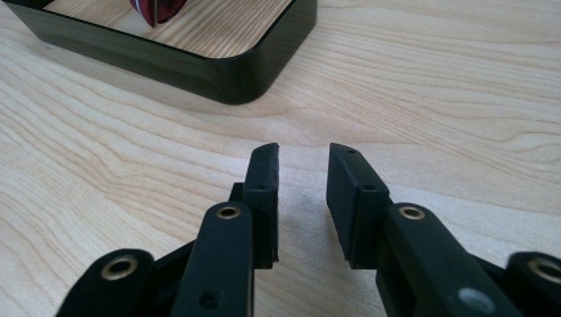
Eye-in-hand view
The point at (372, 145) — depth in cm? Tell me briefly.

Somewhere near 13.1cm.

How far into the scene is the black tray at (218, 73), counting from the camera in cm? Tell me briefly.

Its depth is about 13.4cm.

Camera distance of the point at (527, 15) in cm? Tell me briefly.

Maybe 16.8cm.

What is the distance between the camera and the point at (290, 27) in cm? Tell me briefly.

That's 15.1cm.

